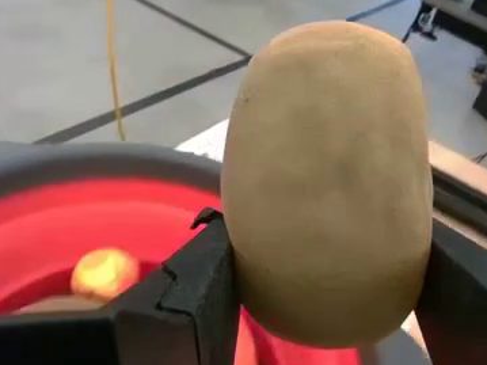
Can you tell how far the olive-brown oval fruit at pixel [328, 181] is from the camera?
Somewhere near 8.6 centimetres.
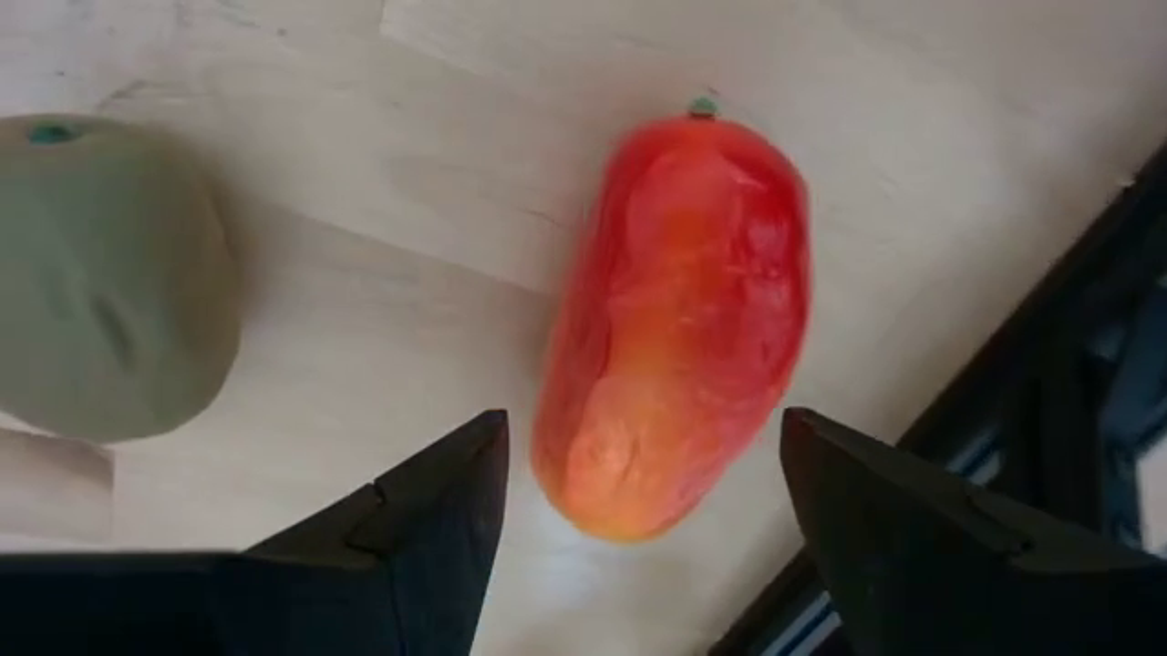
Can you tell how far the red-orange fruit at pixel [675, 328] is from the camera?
Somewhere near 11.8 centimetres.
